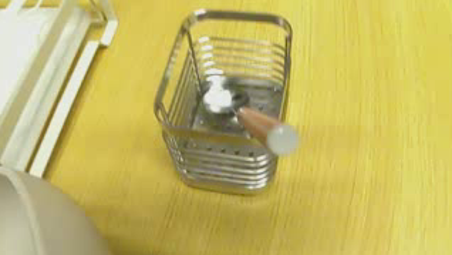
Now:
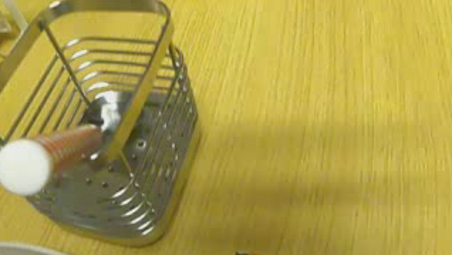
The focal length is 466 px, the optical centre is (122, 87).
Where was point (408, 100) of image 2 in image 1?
[430, 84]
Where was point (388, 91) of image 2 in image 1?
[416, 78]
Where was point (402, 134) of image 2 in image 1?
[428, 110]
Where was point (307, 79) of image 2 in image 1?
[357, 67]
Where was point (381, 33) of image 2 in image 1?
[408, 32]
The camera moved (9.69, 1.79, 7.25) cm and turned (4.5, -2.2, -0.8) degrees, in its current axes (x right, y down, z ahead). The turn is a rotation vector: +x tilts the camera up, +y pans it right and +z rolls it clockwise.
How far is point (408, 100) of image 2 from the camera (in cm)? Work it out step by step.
In image 1: (430, 84)
Lens distortion: too large to triangulate
Estimated depth ≈ 24.5 cm
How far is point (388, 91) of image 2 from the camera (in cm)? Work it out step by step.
In image 1: (416, 78)
Lens distortion: too large to triangulate
Estimated depth ≈ 25.5 cm
